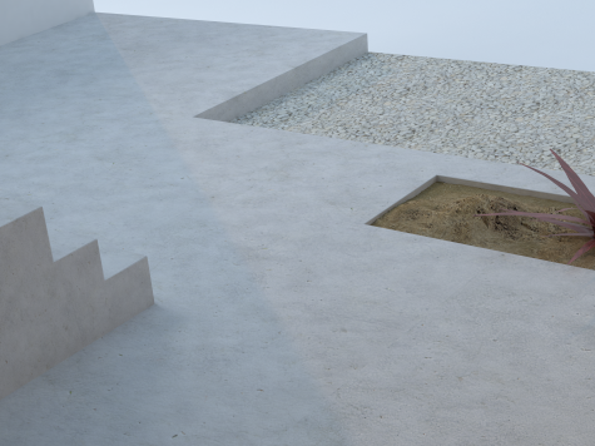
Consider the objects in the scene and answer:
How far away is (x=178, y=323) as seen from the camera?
3.65 meters

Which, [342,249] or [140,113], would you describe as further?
[140,113]

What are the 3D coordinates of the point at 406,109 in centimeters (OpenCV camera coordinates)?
(55, -57, 584)

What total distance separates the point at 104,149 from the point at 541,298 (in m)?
2.51

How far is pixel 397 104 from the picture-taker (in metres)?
5.94

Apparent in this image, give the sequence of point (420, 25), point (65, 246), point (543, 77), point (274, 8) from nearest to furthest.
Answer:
point (65, 246) → point (543, 77) → point (420, 25) → point (274, 8)

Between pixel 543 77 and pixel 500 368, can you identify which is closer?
pixel 500 368

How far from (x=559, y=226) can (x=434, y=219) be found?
452 millimetres

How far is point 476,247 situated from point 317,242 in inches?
22.9

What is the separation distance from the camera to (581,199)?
405 centimetres

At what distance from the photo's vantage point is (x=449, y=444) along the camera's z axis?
2.91 meters

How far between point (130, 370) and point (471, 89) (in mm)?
3225

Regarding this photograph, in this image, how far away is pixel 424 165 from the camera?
188 inches

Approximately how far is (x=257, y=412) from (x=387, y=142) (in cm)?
254

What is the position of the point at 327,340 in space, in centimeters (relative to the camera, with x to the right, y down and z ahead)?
(9, 37, 347)

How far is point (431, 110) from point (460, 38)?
3847 mm

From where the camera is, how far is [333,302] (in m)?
3.70

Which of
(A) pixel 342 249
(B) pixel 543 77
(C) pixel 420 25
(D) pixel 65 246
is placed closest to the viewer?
(D) pixel 65 246

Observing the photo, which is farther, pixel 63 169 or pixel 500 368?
pixel 63 169

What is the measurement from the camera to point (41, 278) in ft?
11.0

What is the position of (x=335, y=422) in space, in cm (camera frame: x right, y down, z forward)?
(11, 55, 304)

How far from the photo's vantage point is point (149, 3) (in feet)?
39.1

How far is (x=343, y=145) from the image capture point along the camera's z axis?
510 centimetres
